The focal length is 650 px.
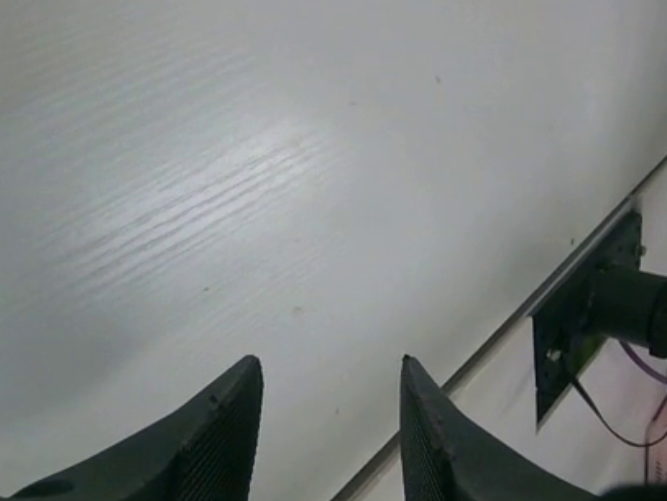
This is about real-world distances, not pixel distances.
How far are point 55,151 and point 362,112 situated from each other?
15.1cm

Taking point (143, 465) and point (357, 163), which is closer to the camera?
point (143, 465)

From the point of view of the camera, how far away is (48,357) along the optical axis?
23.1 cm

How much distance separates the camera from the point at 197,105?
0.833 feet

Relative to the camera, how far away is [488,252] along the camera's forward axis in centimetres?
43.6

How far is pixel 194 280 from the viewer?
0.269m

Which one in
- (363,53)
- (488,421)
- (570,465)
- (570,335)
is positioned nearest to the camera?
(363,53)

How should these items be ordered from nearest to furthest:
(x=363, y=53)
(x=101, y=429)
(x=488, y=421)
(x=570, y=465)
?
(x=101, y=429)
(x=363, y=53)
(x=488, y=421)
(x=570, y=465)

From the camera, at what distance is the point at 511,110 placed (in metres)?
0.418

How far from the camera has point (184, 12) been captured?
0.795 ft

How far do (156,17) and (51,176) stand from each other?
6.8 centimetres

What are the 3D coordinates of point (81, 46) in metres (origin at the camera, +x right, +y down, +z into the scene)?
(-0.083, -0.067, 0.219)

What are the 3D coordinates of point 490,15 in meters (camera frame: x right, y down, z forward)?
(0.091, -0.136, 0.379)

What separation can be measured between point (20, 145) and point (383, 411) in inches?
10.04

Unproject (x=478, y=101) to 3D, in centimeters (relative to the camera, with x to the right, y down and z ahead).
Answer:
(8.7, -8.9, 39.0)

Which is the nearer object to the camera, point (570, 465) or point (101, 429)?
point (101, 429)

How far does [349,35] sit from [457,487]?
0.261 meters

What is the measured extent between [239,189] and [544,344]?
12.94 inches

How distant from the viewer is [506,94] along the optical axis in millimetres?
411

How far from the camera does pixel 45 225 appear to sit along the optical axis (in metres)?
0.221

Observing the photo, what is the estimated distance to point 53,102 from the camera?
0.707ft

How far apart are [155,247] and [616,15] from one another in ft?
1.376

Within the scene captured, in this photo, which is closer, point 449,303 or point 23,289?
point 23,289
